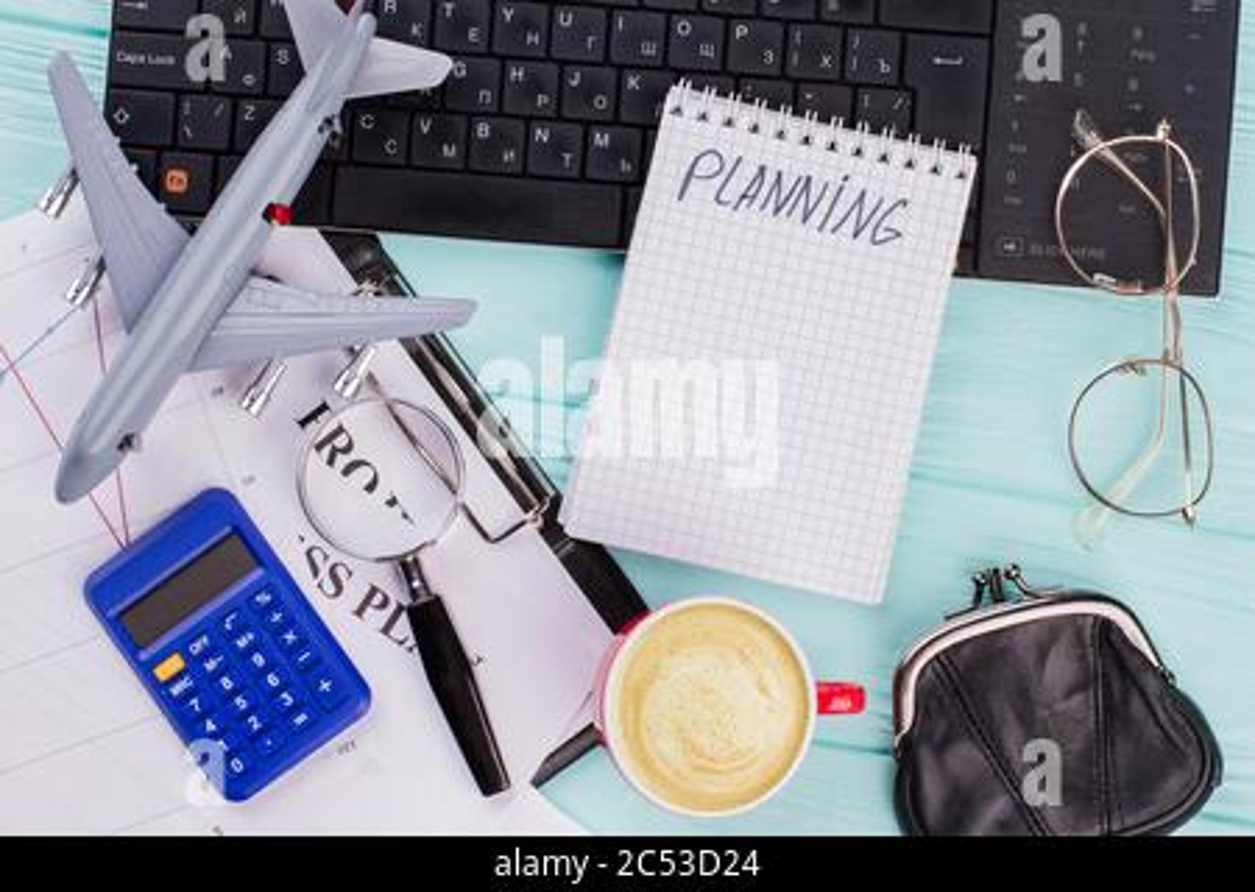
Tell me how wide the spiral notepad at x=771, y=344 is. Use inches.
Answer: About 4.1 inches.
Which object, the spiral notepad at x=771, y=344 or the eyeglasses at x=1133, y=263, has the longer longest side?
Answer: In real life, the spiral notepad.
Give me the width of the black leather coin purse at x=1044, y=723, please. Use inches.
Answer: Somewhere near 4.3 inches.
